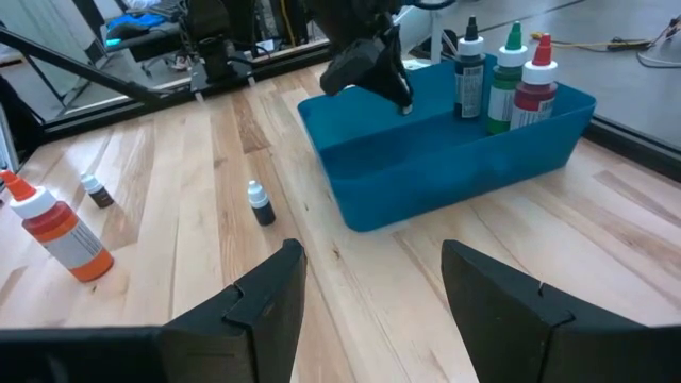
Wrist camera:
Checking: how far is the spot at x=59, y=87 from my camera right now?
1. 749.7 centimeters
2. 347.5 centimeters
2
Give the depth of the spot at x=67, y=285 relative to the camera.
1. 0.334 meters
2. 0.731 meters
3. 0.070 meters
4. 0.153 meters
1
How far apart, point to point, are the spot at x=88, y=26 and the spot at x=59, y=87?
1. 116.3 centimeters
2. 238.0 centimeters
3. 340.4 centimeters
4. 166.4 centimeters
1
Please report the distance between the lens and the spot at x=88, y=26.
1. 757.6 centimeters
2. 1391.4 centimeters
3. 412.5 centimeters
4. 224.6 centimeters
3
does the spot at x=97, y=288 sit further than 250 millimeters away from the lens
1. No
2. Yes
2
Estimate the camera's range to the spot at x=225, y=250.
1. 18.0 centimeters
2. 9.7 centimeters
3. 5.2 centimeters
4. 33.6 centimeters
4
